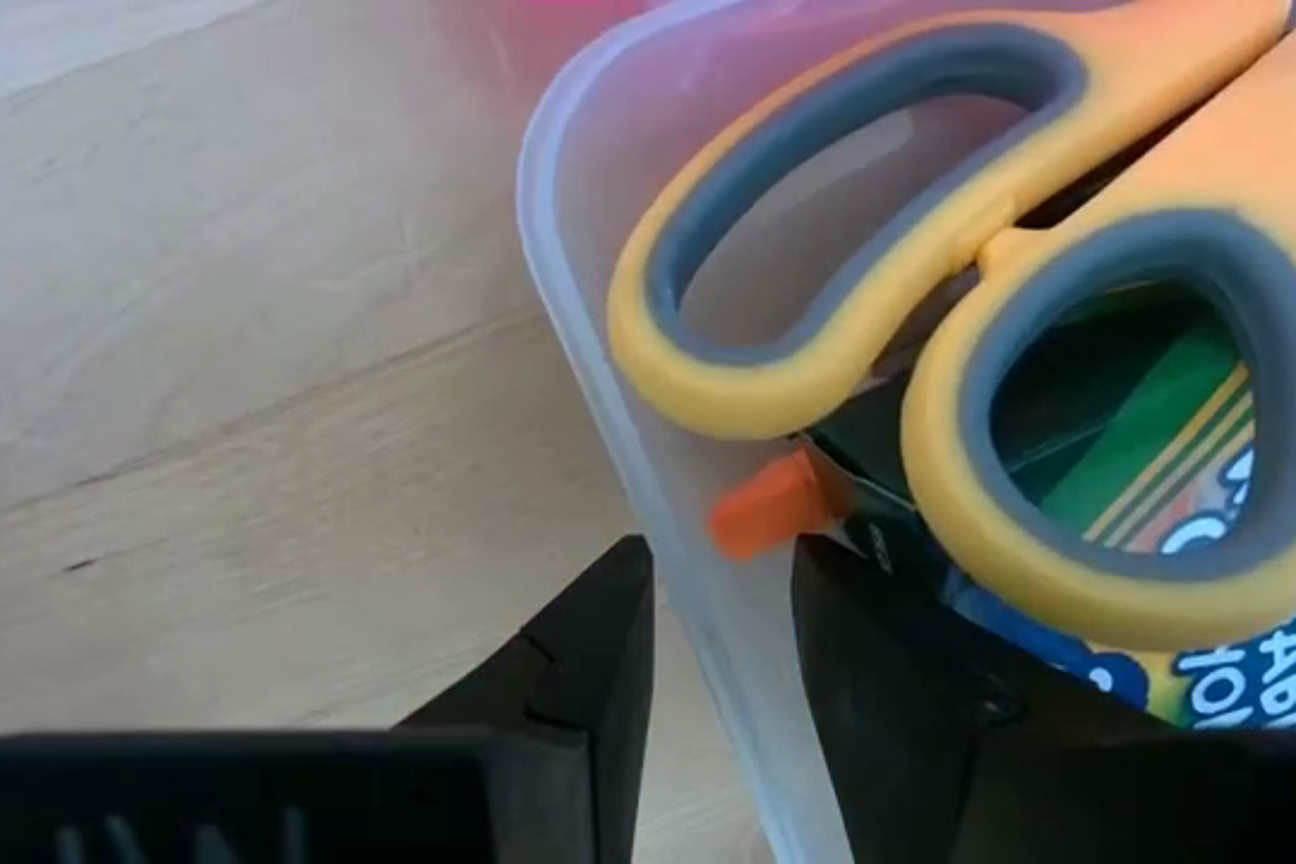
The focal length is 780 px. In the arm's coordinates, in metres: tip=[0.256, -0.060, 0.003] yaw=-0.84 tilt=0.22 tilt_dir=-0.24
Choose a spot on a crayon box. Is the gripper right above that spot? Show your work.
Crayon box: at (1292, 668)
Going straight down, the gripper lands at: (701, 551)
Error right in the picture ~ 0.053 m
Error up in the picture ~ 0.001 m
Picture right, in the arm's axes = (cos(yaw), sin(yaw)) = (cos(-0.84), sin(-0.84)) = (0.667, -0.745)
Picture up, in the arm's axes = (-sin(yaw), cos(yaw)) = (0.745, 0.667)
Move = error right * picture right + error up * picture up = 0.053 * (0.667, -0.745) + 0.001 * (0.745, 0.667) = (0.036, -0.039) m
Target = tip + move = (0.256, -0.060) + (0.036, -0.039) = (0.292, -0.099) m
Length of the move = sqrt(0.036**2 + (-0.039)**2) = 0.053 m
Lined up (within 0.02 m)? 0.053 >= 0.02, so no
